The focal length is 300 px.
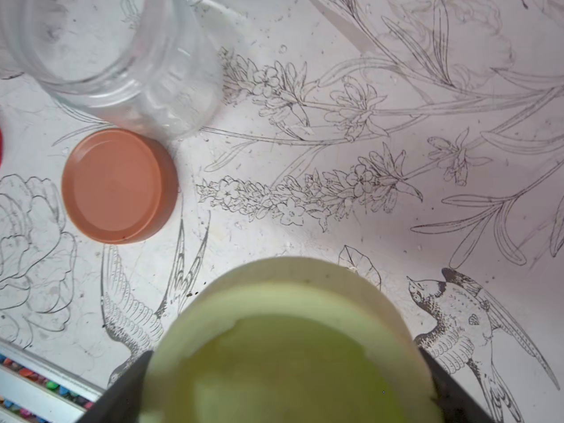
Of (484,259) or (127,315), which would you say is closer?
(484,259)

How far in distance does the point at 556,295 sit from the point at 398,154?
0.144 metres

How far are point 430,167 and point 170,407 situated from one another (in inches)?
8.33

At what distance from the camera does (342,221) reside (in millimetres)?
227

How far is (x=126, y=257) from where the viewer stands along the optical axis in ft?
0.797

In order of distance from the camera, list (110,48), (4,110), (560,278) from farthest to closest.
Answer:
(4,110) → (560,278) → (110,48)

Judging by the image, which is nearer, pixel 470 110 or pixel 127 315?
pixel 470 110

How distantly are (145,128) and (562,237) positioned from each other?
296mm

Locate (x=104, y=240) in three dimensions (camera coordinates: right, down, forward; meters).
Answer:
(-0.131, 0.020, 0.223)

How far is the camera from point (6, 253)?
0.829ft

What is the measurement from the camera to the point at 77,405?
9.85 inches

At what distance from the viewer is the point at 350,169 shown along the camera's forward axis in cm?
22.6

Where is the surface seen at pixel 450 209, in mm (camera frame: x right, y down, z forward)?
(123, -2, 220)

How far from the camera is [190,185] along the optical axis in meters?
0.237

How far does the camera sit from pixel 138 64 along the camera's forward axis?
13.6cm

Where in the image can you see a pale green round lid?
(279, 305)

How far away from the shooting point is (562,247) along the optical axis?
0.214 m

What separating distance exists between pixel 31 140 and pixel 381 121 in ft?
0.935
